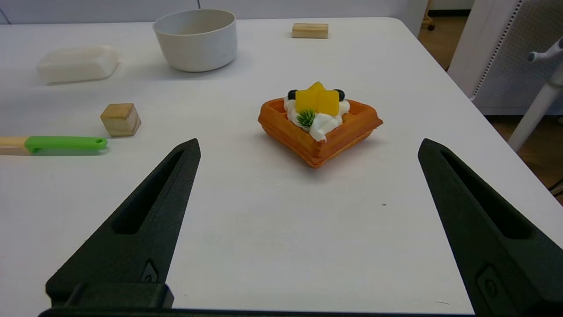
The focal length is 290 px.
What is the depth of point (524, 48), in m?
1.22
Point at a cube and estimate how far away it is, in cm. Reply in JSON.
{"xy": [121, 119], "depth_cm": 35.0}
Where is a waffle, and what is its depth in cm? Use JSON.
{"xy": [319, 123], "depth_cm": 29.9}
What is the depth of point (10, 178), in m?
0.32
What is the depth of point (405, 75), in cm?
48.1
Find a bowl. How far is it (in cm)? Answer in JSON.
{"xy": [195, 40], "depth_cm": 43.6}
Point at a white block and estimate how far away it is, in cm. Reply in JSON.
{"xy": [78, 63], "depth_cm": 45.5}
